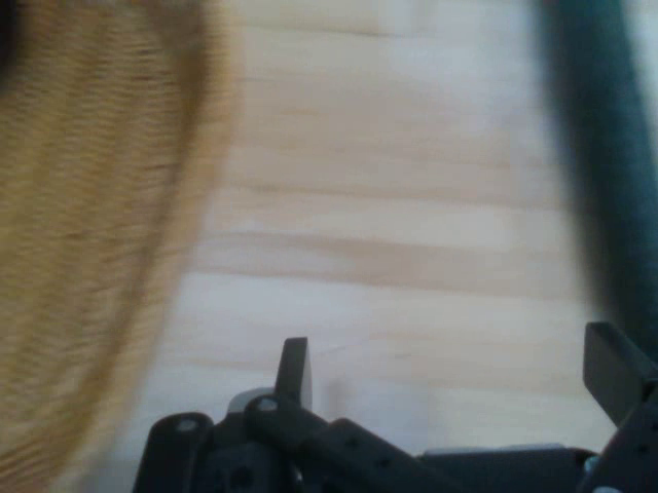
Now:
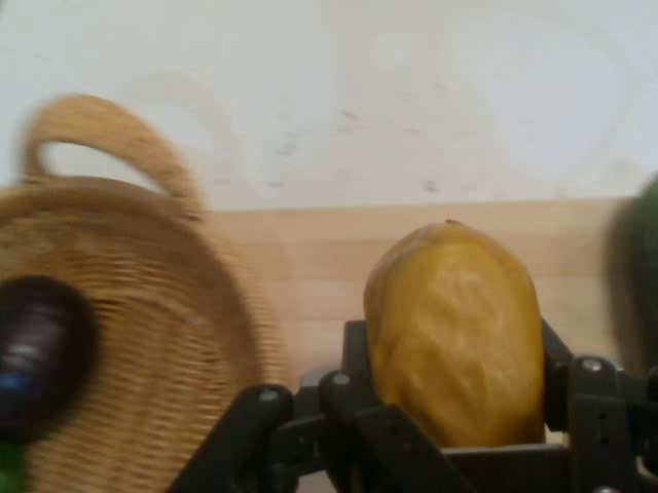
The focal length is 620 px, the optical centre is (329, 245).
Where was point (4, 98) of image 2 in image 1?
out of view
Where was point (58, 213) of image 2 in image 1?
out of view
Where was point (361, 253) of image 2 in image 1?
out of view
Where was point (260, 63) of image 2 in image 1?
out of view
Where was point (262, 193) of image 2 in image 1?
out of view
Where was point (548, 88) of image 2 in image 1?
out of view
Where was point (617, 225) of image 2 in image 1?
out of view
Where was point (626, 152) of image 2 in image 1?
out of view
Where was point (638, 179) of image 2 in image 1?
out of view
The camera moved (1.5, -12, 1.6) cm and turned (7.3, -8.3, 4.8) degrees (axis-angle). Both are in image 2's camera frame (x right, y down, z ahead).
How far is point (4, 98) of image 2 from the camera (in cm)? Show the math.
In image 1: out of view, so can't triangulate
Depth ≈ 44.8 cm
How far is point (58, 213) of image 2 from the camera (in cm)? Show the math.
In image 1: out of view, so can't triangulate
Depth ≈ 35.2 cm
